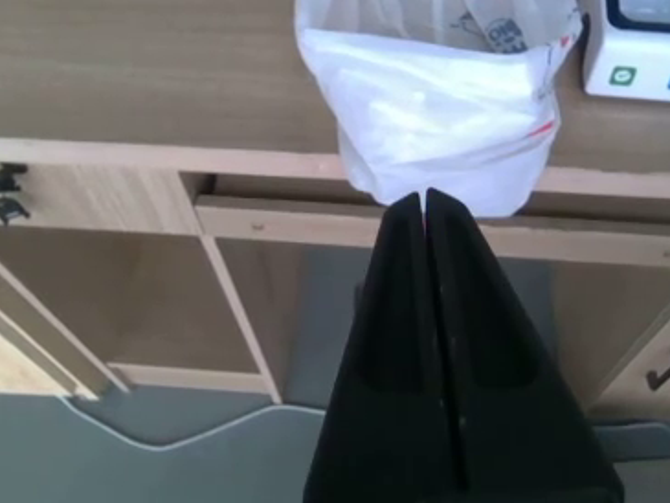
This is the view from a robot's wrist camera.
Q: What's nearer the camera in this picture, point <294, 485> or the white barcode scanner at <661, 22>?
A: white barcode scanner at <661, 22>
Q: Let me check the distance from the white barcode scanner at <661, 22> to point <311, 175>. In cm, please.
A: 27.9
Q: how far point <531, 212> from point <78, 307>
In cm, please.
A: 64.5
